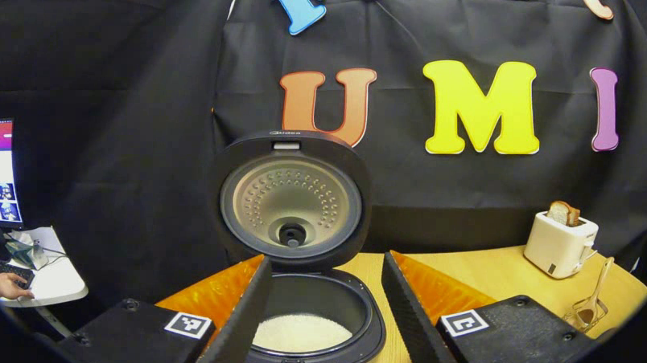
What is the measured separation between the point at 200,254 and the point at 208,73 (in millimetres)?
748

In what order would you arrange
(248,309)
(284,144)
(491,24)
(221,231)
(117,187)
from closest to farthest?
1. (248,309)
2. (284,144)
3. (221,231)
4. (491,24)
5. (117,187)

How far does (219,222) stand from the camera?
326 mm

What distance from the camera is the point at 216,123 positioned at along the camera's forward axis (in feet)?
2.650

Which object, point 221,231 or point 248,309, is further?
point 221,231

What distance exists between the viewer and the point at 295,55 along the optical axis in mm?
725

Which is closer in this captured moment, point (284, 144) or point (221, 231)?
point (284, 144)

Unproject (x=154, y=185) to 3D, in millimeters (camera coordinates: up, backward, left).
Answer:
(-35, -704, 552)

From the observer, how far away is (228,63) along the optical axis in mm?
769

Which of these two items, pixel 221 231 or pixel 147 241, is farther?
pixel 147 241

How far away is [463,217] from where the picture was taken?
2.080 ft

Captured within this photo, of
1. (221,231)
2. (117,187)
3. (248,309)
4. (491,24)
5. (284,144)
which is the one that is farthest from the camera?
(117,187)

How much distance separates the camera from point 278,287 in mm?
354

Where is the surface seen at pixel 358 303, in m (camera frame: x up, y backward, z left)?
(-0.189, -0.308, -0.045)

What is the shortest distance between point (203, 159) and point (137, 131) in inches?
10.33

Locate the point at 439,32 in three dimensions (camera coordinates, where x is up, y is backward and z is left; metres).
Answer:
(0.472, -0.553, -0.334)

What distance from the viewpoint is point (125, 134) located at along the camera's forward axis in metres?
0.611

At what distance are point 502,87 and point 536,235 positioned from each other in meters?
0.469

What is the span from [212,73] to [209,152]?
1.064 feet

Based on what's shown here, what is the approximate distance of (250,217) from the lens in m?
0.335

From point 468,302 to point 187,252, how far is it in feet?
3.094

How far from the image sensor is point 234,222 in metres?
0.330

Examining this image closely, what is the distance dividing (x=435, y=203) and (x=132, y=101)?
977 mm
